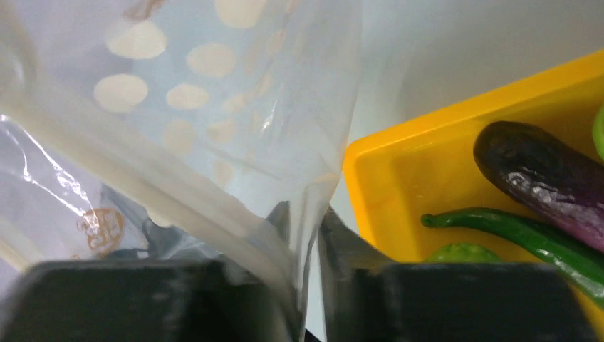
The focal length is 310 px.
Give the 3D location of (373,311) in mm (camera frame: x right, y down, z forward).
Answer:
(9, 18, 40)

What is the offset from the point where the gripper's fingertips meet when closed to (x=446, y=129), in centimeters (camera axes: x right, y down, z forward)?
(9.2, -4.5, 4.7)

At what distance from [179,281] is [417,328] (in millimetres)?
25

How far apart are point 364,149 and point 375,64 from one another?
0.10m

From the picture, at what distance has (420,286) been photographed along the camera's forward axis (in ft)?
0.11

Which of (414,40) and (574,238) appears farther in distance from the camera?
(414,40)

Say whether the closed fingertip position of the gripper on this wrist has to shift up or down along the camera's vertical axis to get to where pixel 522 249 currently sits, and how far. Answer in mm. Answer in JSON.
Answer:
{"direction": "down", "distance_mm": 37}

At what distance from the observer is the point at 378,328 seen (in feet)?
0.12

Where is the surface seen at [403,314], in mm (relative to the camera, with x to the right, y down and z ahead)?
(10, 15, 32)

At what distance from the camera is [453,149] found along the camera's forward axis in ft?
0.78

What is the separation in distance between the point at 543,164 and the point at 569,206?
27 millimetres

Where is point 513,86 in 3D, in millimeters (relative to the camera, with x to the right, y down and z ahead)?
(113, -46, 164)

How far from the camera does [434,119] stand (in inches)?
7.43

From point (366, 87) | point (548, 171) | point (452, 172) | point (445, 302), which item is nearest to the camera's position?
point (445, 302)

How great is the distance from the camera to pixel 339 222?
0.11m

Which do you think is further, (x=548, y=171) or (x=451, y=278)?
(x=548, y=171)

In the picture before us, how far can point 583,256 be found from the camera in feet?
0.58

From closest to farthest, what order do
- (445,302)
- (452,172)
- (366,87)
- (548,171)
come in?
1. (445,302)
2. (548,171)
3. (452,172)
4. (366,87)

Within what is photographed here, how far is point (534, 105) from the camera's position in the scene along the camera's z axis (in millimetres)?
178

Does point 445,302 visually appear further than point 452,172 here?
No

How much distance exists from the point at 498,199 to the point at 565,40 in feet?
0.37

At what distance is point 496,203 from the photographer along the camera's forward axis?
221mm

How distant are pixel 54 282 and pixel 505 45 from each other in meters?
0.27

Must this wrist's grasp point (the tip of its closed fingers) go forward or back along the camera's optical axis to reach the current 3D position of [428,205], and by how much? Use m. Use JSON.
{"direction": "forward", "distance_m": 0.100}

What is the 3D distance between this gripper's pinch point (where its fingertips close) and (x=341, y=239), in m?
0.06

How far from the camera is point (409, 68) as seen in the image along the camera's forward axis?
0.26 metres

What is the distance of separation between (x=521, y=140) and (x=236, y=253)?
18.4 centimetres
